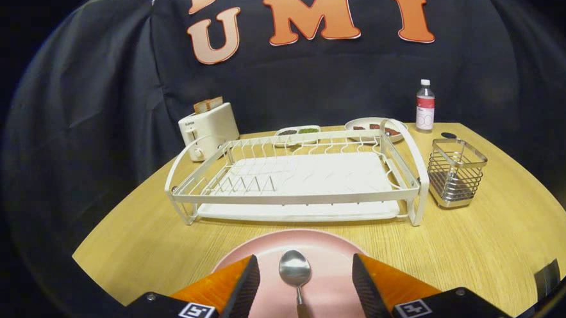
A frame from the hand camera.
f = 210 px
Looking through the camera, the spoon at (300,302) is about 165 millimeters away.
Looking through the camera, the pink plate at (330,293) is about 173 millimeters away.
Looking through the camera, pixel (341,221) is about 270 millimeters away.
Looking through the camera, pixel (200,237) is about 292 millimeters away.
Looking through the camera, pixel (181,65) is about 797 millimeters away.
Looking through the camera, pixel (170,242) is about 286 millimeters away.
